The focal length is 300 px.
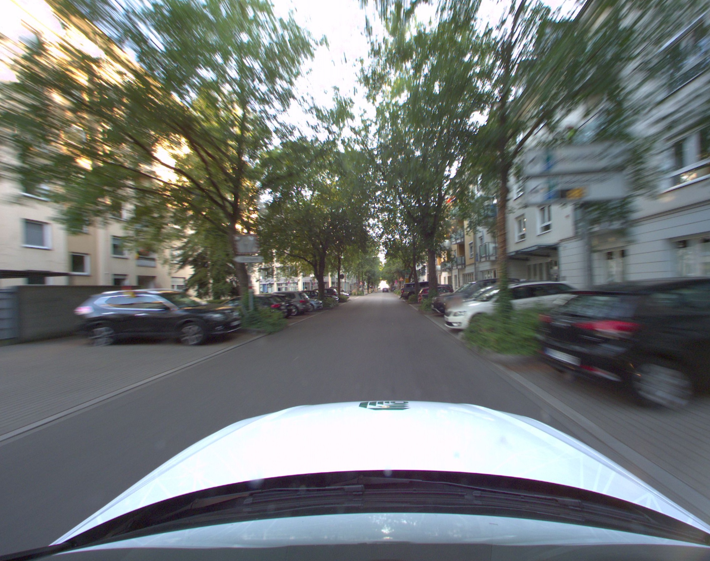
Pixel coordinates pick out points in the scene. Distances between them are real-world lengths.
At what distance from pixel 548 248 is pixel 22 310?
68.6ft

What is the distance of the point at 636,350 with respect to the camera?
127 inches

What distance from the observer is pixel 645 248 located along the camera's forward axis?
369 inches

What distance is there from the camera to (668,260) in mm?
8654

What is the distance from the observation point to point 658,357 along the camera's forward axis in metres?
3.22

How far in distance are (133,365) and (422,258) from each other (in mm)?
32877

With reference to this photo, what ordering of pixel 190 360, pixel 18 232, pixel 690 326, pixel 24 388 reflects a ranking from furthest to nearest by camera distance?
pixel 18 232 > pixel 190 360 > pixel 24 388 > pixel 690 326

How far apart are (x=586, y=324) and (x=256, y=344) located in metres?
8.42

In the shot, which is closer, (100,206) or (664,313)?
(664,313)

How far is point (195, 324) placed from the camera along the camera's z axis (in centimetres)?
950

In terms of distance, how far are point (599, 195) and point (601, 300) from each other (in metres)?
2.88

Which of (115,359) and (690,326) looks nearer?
(690,326)

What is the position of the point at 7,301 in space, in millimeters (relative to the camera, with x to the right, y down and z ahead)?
(-10377, 635, 10013)

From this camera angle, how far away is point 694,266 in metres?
7.94

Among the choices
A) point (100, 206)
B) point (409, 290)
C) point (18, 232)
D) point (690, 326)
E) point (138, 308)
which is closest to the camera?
point (690, 326)

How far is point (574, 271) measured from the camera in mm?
13207

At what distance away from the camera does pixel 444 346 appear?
7670mm

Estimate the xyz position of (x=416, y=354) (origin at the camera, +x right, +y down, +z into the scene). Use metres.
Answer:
(1.43, 1.67, 6.75)

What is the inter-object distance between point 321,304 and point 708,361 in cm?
2067

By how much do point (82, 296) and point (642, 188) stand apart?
1757 centimetres

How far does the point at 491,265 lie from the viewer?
79.0ft

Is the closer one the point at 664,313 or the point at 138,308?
the point at 664,313

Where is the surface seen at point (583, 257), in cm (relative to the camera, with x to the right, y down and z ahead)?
(1014, -98, 1255)
